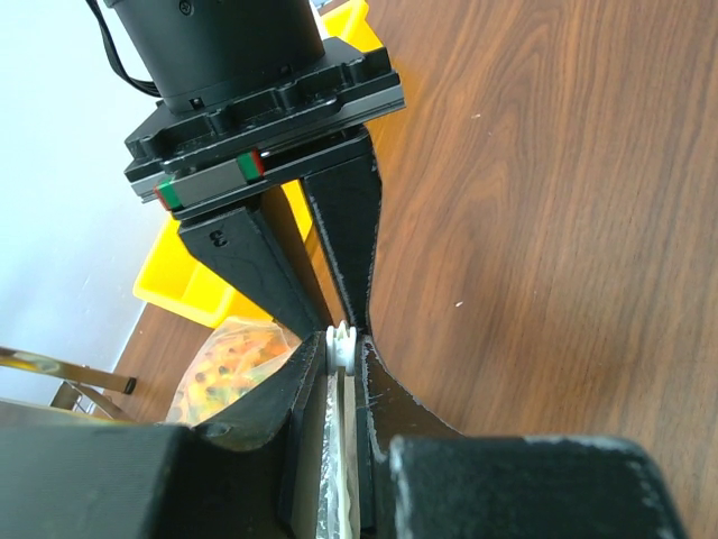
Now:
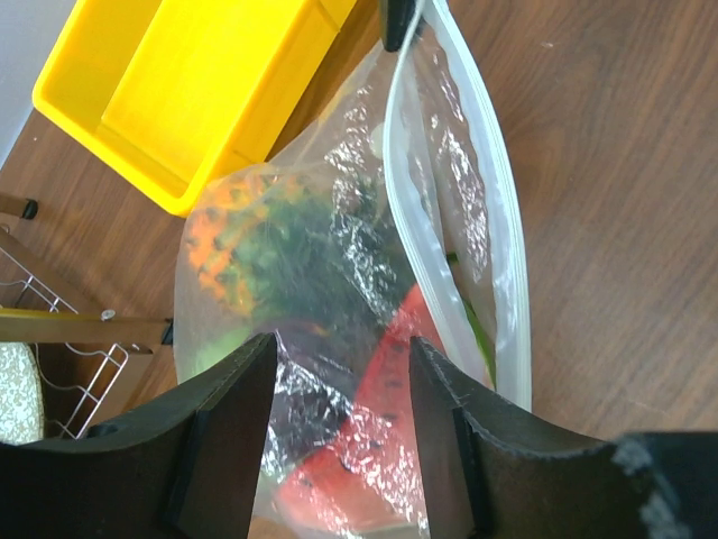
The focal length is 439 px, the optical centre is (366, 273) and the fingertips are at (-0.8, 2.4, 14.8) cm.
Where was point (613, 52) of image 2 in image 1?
[525, 97]
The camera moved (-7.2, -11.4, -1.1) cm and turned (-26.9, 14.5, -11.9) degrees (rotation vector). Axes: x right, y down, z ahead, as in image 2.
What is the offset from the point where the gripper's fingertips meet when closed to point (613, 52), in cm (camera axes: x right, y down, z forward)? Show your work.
Same point in image 1: (525, 97)
Lens distortion: small
Corrected for the turn = (525, 97) rotated by (26.9, -14.5, 11.9) degrees = (505, -150)
Disparity in y = -150 − 52 = -202 px
Pixels from centre = -150 − 273 = -423 px
Depth = (focal length × move down − pixels from centre × move ahead) ÷ disparity = (439 × (-11.4) − (-423) × (-1.1)) ÷ (-202) = (-5004.6 − 465.3) ÷ (-202) = -5469.9 ÷ (-202) = 27.1 cm
Right of the camera ≈ 15.5 cm
Down from the camera ≈ -13.9 cm
Offset = (right, down, depth) − fingertips = (15.5, -13.9, 27.1) − (-0.8, 2.4, 14.8) = (16.3, -16.3, 12.3) cm
Would closing now pinch that exact spot? no
